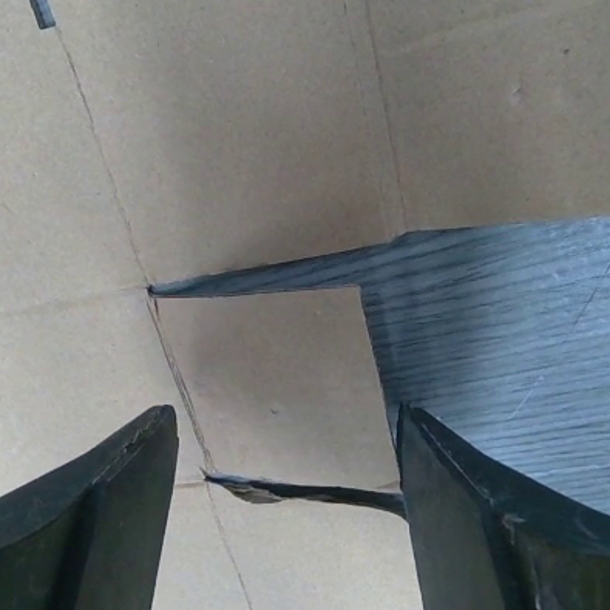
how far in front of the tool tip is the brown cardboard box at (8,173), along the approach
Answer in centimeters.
4.2 centimeters

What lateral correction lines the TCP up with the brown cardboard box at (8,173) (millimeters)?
Left: 66 millimeters

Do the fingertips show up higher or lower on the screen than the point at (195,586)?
Higher

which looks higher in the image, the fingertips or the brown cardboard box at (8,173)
The brown cardboard box at (8,173)

